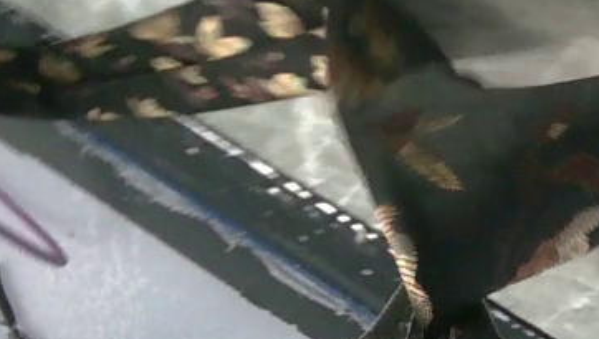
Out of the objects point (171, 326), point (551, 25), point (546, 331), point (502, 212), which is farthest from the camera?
point (171, 326)

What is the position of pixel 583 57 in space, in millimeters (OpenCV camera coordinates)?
(98, -40, 236)

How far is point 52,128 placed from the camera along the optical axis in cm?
50.1

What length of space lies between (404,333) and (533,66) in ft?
0.568

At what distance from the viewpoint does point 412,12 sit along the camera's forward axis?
274 millimetres

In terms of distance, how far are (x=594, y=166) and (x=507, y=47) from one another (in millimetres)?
117

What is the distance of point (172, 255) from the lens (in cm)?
49.9

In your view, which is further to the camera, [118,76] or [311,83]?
[118,76]

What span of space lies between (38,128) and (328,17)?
288mm

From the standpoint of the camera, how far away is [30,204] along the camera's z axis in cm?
59.0

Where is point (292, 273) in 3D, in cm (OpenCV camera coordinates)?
(-0.3, 6.0, 42.0)

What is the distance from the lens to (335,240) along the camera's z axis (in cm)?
38.1

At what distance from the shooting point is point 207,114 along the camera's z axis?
1.296 ft

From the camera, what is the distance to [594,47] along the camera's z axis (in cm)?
23.2

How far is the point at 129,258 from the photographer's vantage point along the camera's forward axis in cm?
54.3

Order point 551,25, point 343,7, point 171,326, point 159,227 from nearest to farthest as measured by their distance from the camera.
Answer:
point 551,25 → point 343,7 → point 159,227 → point 171,326

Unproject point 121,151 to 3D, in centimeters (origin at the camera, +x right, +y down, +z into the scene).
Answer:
(-10.1, -1.0, 46.3)

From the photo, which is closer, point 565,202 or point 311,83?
point 565,202

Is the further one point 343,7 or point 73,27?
point 73,27

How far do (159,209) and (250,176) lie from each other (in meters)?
0.098

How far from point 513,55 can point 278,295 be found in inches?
9.40

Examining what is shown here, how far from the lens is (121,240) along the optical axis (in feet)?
1.751

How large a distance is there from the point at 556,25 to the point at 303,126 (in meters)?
0.145
